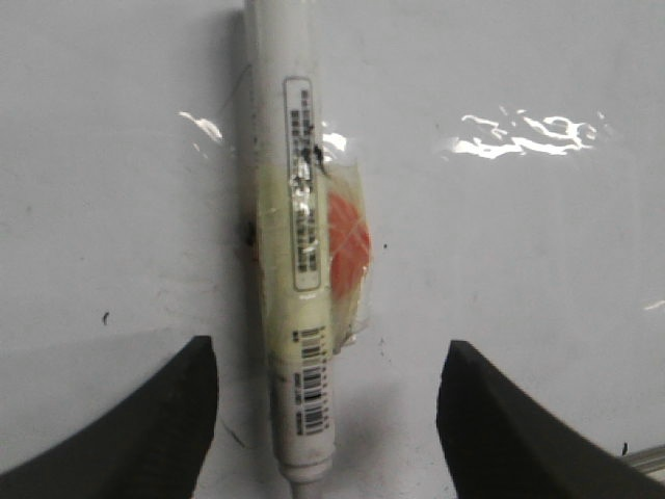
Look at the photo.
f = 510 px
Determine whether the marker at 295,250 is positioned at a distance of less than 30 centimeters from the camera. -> Yes
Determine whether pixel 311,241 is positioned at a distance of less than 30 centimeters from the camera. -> Yes
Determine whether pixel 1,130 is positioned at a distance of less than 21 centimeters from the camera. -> Yes
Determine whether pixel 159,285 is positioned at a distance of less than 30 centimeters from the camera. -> Yes
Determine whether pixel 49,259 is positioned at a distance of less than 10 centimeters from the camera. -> No
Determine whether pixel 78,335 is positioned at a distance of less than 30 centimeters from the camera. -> Yes
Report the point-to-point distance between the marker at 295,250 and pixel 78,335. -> ~6 centimeters
